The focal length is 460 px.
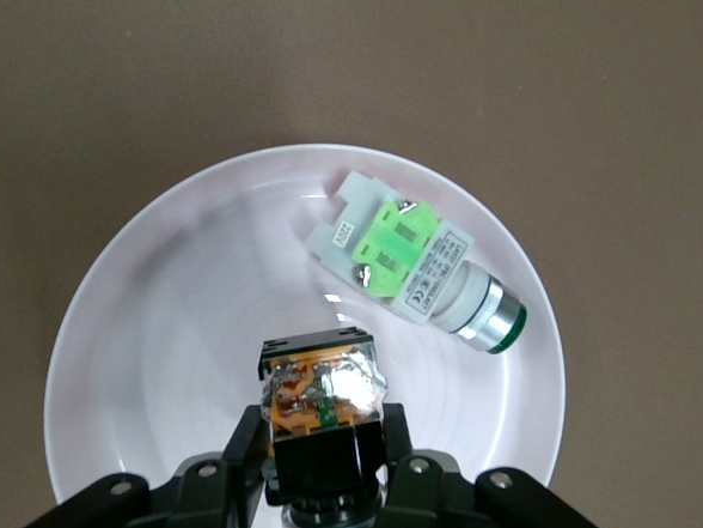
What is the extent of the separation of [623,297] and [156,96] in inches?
8.19

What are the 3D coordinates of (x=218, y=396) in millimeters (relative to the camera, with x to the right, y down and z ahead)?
(-48, 48, 168)

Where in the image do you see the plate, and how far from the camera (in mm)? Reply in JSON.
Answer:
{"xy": [148, 331], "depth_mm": 162}

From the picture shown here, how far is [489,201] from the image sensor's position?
0.624ft

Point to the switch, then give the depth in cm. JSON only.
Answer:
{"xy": [324, 408], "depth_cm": 13.1}

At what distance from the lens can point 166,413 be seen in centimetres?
16.5

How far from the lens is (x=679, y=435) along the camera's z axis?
20.8 cm

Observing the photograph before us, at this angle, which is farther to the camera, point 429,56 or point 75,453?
point 429,56

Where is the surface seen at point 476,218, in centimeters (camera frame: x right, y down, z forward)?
(4.6, -1.7, 17.2)

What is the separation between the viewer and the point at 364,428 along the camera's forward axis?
0.434 ft

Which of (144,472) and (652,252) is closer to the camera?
(144,472)

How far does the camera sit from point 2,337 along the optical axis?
158mm

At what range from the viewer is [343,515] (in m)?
0.128

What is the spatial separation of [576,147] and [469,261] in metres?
0.078

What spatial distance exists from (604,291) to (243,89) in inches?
6.76

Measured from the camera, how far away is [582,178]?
0.198 meters

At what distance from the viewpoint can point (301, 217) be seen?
6.69 inches

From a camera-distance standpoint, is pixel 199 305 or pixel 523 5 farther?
pixel 523 5

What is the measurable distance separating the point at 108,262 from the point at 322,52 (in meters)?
0.109
